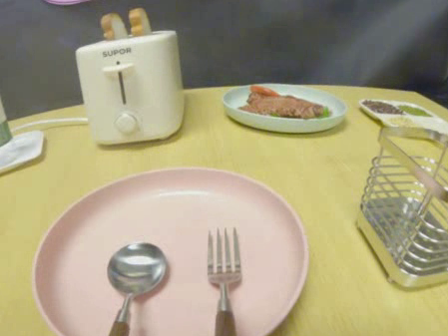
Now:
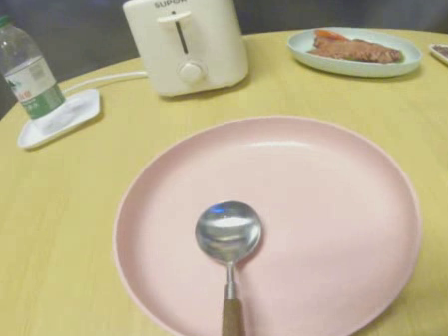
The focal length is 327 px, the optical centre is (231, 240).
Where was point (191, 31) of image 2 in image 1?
[131, 82]
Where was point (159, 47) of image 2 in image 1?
[101, 96]
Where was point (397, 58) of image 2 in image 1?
[321, 113]
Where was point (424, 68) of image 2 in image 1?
[348, 123]
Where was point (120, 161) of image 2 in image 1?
[51, 200]
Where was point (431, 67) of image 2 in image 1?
[356, 121]
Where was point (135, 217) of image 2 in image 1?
[56, 251]
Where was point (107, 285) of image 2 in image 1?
[26, 311]
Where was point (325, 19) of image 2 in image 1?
[267, 72]
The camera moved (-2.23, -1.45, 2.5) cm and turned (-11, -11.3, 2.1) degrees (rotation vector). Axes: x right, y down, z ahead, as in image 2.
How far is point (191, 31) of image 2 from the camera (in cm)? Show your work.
Match in image 1: (131, 82)
Lens distortion: too large to triangulate
Depth by eye ≈ 29.6 cm
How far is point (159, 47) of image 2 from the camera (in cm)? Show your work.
Match in image 1: (101, 96)
Lens distortion: too large to triangulate
Depth by eye ≈ 31.5 cm
